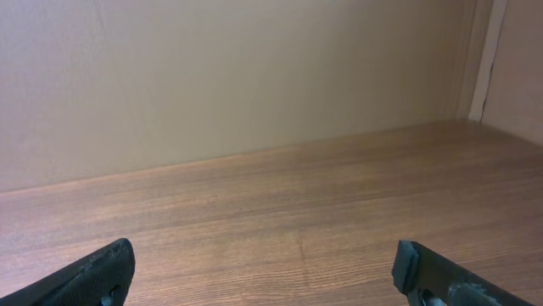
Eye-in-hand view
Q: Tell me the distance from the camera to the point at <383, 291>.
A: ~27.8 cm
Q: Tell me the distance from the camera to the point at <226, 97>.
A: ~58.1 cm
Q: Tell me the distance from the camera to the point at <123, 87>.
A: ~55.1 cm
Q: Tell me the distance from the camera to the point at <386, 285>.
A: ~28.5 cm
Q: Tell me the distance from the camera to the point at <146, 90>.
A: ~55.9 cm
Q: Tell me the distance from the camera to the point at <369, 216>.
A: ~38.3 cm
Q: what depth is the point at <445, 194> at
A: ~40.4 cm
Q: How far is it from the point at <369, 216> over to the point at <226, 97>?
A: ~36.5 cm
